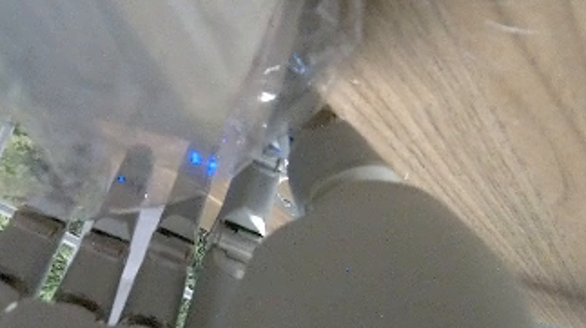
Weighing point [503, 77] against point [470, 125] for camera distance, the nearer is point [503, 77].
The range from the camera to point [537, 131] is 5.4 inches.
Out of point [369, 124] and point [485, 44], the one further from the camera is point [369, 124].
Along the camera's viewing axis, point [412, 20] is 4.5 inches out.
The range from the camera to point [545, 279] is 9.6 inches.
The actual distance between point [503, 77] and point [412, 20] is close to 1.1 inches.
